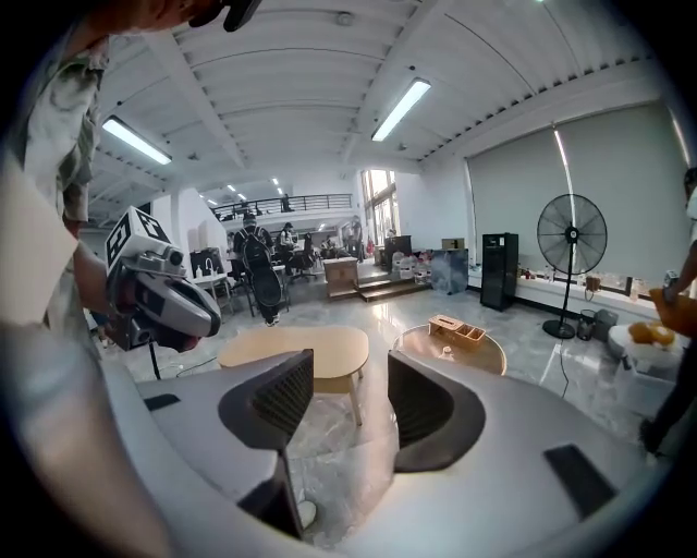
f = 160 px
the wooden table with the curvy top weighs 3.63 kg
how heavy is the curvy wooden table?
3.63 kg
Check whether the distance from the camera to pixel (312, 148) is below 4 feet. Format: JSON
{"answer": false}
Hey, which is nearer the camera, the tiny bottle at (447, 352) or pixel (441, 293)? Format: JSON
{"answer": "tiny bottle at (447, 352)"}
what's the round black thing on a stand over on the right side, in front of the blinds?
a pedestal fan
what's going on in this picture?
a fisheye view past two black-padded gripper jaws shows a big white workshop or office with low wooden tables, a standing fan, a black cabinet and several people around.
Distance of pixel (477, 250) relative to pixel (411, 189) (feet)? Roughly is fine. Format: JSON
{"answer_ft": 8}
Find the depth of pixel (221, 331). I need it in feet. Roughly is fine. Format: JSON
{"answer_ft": 7}
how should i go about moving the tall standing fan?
unplug it, then carry it by the pole
